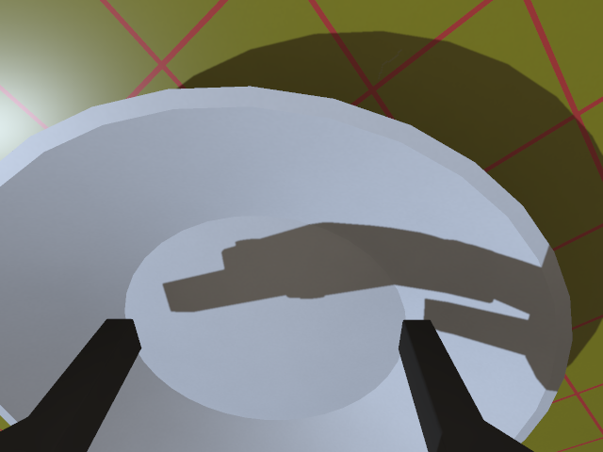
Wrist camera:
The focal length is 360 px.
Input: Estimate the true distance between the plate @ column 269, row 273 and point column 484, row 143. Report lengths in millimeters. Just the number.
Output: 60
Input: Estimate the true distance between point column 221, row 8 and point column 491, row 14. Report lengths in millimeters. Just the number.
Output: 51
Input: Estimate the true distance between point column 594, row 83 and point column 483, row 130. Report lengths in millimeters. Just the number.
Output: 22
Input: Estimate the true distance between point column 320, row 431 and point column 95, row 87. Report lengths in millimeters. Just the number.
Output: 123
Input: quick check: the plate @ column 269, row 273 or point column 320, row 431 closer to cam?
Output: plate @ column 269, row 273
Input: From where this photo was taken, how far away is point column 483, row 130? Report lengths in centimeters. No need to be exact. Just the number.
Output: 8
